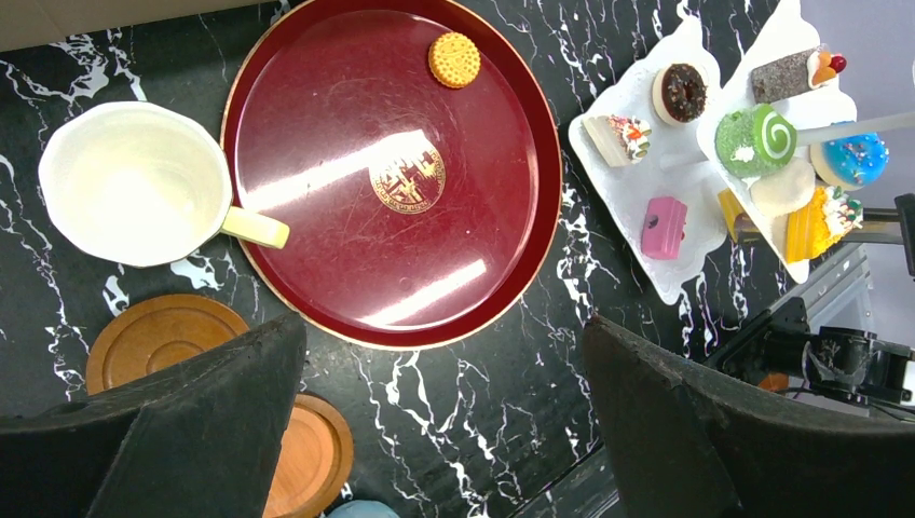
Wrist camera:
**In image terms, is the round gold emblem left of the end effector? (Y/N)**
Y

**Teleop check — nudging the hand 10 centimetres forward, would it still be short of the round gold emblem? (Y/N)**
Y

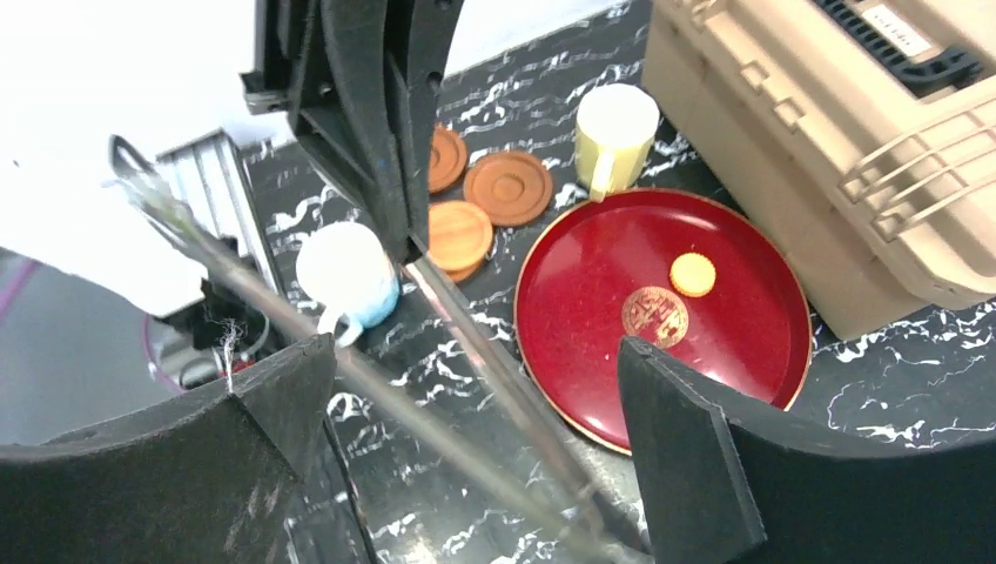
**In image terms, is the white mug located at [347, 275] left of the end effector? (Y/N)**
Y

**Teleop check — nudging the hand 37 centimetres forward, would it still be short of the white mug located at [347, 275]? (Y/N)**
N

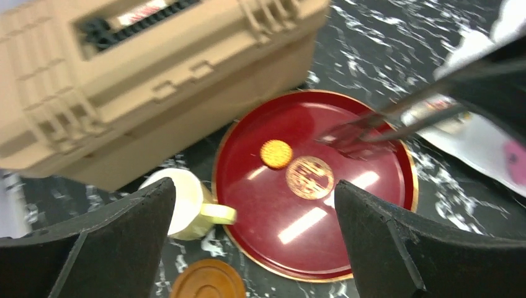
**In image terms, is the tan case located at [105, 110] left of the end effector? (Y/N)**
Y

**Teleop check — nudging the hand 30 centimetres forward, would it still be short of the tan case? (Y/N)**
N

